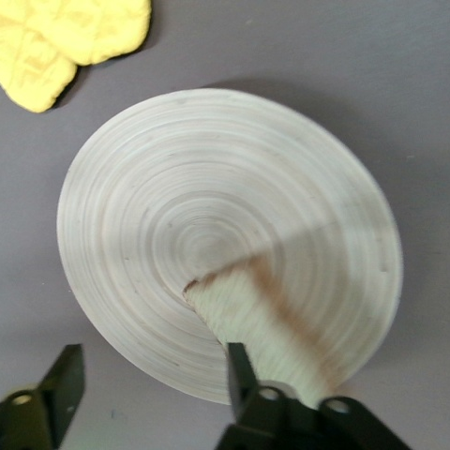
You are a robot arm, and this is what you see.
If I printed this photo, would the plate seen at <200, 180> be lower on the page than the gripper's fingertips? No.
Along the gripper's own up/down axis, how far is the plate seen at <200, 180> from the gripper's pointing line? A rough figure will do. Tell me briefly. I'd say 0.08 meters up.
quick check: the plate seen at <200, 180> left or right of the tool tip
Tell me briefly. Right!
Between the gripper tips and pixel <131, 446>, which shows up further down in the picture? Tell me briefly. Pixel <131, 446> is further down in the picture.
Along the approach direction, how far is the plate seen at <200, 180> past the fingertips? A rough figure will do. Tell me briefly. The plate seen at <200, 180> is 0.16 meters ahead.
